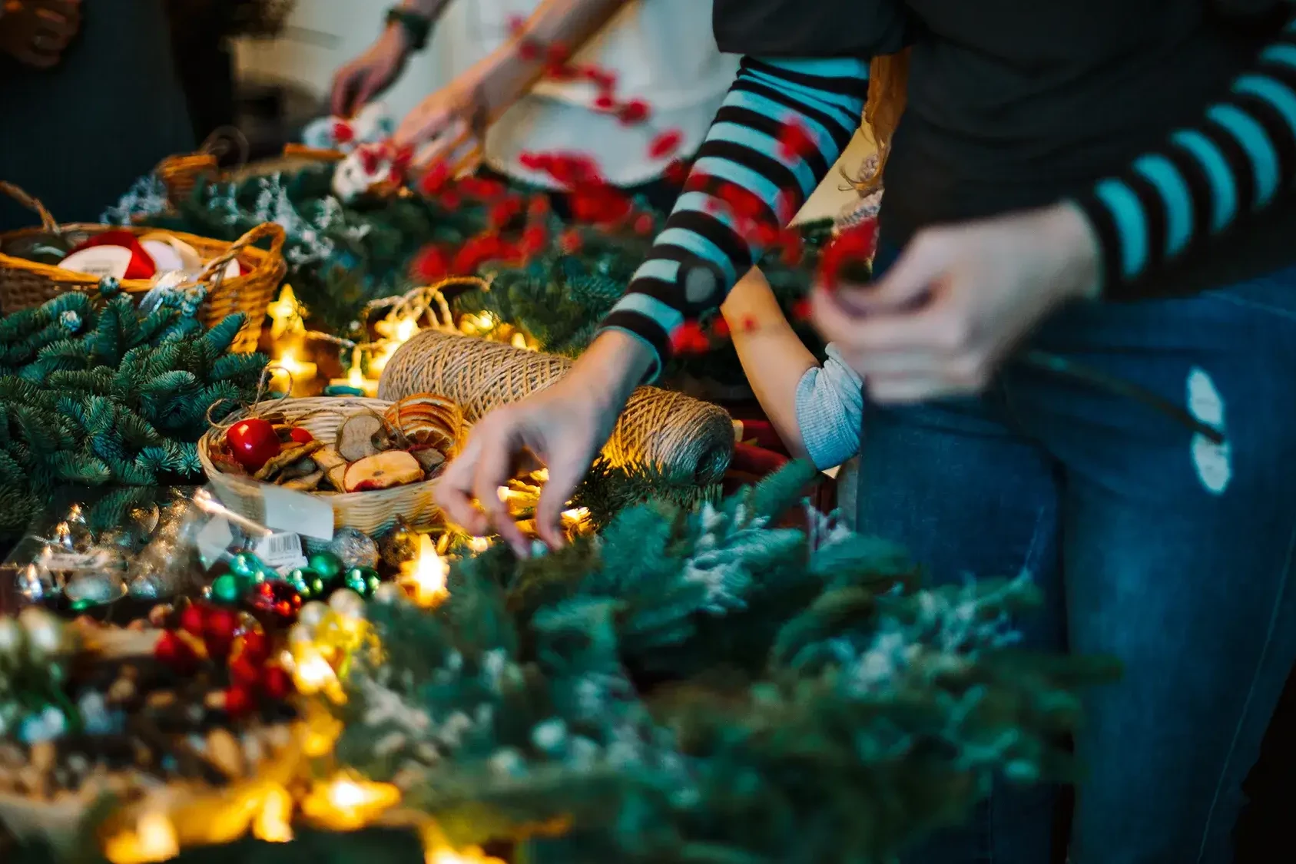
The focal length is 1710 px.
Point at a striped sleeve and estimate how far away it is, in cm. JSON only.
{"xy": [754, 173], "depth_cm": 111.6}
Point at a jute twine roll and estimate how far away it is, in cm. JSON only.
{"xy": [531, 372], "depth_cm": 152.4}
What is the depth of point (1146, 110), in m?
1.02
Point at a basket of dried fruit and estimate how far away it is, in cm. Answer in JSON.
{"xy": [339, 456], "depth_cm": 141.8}
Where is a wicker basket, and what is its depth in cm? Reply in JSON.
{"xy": [343, 503], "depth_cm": 131.0}
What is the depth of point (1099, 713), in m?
1.05
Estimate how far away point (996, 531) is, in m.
1.12
